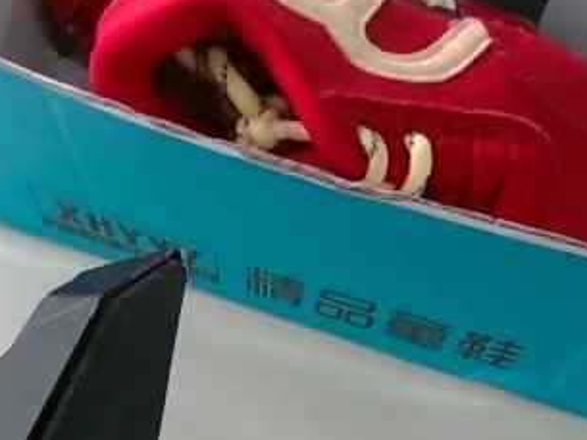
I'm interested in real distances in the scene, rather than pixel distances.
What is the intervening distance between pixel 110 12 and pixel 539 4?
128 mm

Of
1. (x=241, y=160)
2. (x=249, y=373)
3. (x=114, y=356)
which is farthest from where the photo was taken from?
(x=249, y=373)

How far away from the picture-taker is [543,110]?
17.5 cm

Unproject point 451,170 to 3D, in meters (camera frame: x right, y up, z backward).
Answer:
(0.037, 0.012, -0.175)

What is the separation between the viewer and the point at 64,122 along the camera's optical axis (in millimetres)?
161

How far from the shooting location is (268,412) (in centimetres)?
19.2

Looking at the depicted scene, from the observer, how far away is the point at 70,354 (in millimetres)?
71

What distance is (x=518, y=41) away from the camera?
18.3 centimetres

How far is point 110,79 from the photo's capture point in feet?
0.611

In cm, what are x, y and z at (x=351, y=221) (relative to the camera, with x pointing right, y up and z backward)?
(1.2, 0.0, -15.6)

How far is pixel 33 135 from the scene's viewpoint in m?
0.171

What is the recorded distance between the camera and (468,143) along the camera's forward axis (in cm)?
17.4

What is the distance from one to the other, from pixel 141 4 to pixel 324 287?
79mm

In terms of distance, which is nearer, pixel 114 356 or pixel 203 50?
pixel 114 356

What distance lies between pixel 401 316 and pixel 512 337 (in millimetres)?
27

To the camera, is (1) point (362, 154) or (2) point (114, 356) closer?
(2) point (114, 356)

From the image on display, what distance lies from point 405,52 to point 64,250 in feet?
0.346

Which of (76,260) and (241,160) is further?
(76,260)

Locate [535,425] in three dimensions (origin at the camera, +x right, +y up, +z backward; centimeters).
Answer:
(6.4, -5.5, -19.4)

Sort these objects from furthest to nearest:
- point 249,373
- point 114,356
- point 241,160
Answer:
point 249,373 → point 241,160 → point 114,356

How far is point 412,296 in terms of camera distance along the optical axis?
17.4cm

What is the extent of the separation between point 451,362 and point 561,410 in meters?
0.034

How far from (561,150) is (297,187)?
6.7cm
